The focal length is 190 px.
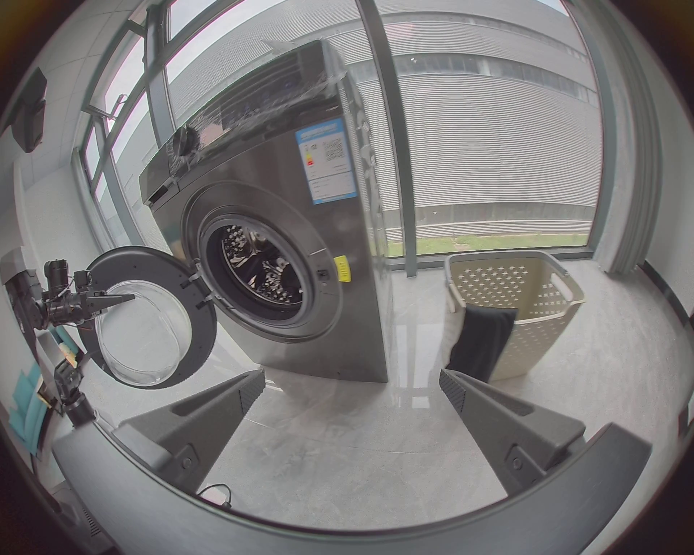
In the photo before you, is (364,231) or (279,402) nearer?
(364,231)

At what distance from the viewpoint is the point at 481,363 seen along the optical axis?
0.340 m

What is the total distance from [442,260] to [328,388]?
35.42 inches

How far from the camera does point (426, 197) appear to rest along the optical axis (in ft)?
3.031

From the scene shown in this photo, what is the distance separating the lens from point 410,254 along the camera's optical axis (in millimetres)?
965

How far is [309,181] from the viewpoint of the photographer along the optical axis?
0.831 ft

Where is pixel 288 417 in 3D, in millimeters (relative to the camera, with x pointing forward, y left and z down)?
(540, 203, 486)

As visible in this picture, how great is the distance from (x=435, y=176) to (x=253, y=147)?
3.030ft

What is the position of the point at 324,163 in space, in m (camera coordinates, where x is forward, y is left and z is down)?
(0.234, 0.032, -0.157)

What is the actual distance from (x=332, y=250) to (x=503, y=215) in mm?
1126

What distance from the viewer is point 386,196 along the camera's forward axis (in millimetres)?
918

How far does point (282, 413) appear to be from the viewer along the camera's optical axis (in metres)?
0.552

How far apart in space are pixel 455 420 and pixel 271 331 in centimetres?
62.4

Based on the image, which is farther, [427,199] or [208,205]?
[427,199]

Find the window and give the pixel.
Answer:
[500,130]

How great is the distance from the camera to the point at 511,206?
82.3 cm

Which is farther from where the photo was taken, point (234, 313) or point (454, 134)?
point (454, 134)

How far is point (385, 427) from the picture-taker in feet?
1.521
